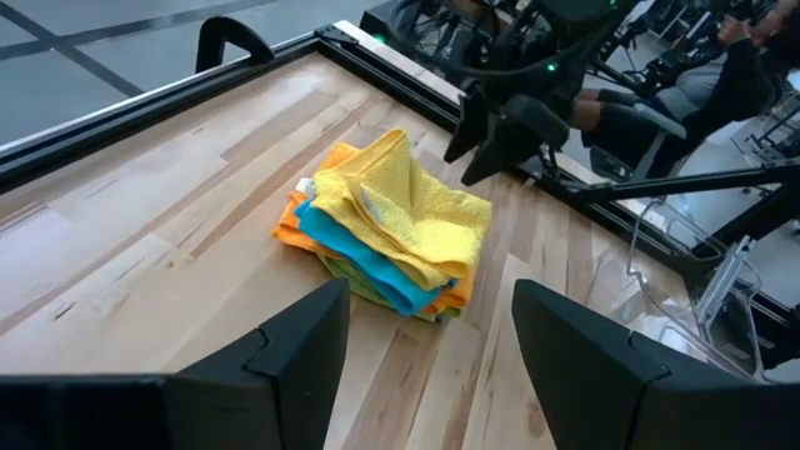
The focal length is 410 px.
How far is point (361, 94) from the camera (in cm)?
64.7
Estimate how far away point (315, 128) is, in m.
0.535
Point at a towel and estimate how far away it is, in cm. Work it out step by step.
Position in the image: (420, 298)
Endpoints: (300, 219), (425, 304)
Size in the image = sqrt((425 - 300)^2 + (304 - 219)^2) = 151 px
Physical size: about 12.7 cm
Distance = focal length * physical size / size in the image = 410 * 12.7 / 151 = 34.5 cm
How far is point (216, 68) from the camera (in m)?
0.505
